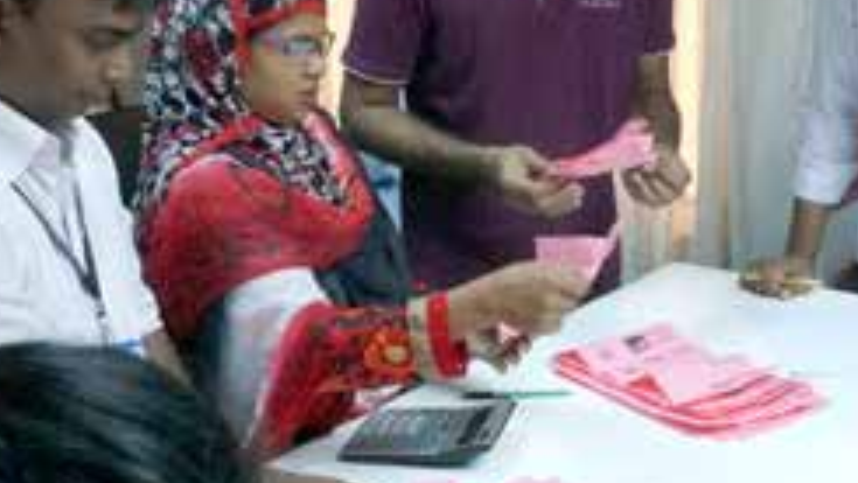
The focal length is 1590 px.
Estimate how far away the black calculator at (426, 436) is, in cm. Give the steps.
Opposite edges: (343, 442), (505, 428)
Real span ≈ 22.7 cm
Apparent span = √((505 − 343)² + (442 − 428)²) = 163 px
Distance = focal length × real span / apparent span = 1590 × 22.7 / 163 = 221.4 cm
